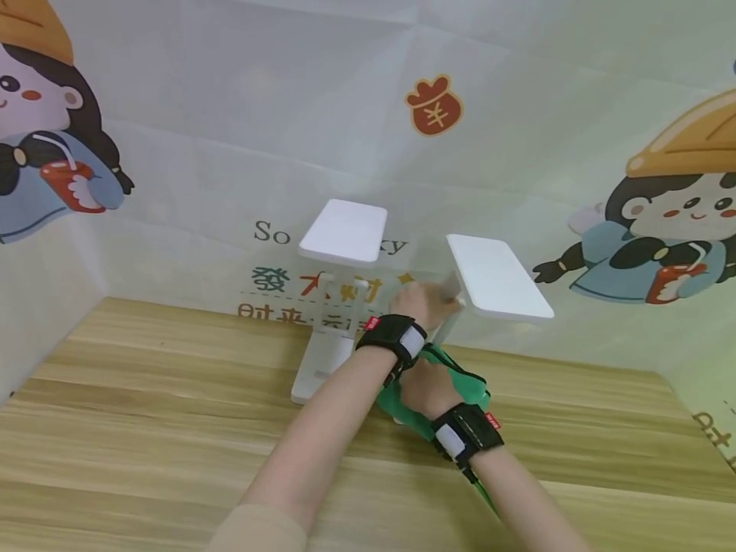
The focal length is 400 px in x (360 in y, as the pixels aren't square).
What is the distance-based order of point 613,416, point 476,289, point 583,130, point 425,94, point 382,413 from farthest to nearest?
point 613,416 > point 382,413 > point 583,130 > point 425,94 > point 476,289

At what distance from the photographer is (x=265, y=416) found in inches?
21.23

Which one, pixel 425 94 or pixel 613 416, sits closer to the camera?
pixel 425 94

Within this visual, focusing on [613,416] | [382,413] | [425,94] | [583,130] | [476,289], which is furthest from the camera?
[613,416]

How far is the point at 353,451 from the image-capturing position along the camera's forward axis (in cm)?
50.9

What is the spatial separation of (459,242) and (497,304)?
0.373 ft

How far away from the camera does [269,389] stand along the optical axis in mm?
574

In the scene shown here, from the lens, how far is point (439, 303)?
0.51 meters

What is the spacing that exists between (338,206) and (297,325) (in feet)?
1.05

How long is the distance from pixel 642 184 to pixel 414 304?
307 mm

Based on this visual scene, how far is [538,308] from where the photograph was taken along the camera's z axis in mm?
354

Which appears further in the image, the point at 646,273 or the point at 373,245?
the point at 646,273

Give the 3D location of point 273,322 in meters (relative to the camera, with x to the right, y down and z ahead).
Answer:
(-0.168, 0.092, 0.690)

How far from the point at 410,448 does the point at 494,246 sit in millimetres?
312

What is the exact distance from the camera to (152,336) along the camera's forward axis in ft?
2.02

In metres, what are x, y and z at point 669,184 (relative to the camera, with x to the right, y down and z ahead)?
(0.345, -0.117, 0.478)

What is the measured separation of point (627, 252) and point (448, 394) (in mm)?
329

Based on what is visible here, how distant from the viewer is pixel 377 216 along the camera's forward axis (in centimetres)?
43.7

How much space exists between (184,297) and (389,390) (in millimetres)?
385

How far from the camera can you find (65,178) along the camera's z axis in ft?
1.66

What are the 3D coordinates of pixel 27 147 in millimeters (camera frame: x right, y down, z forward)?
(-420, -177, 462)

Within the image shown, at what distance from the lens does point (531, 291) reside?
377 millimetres
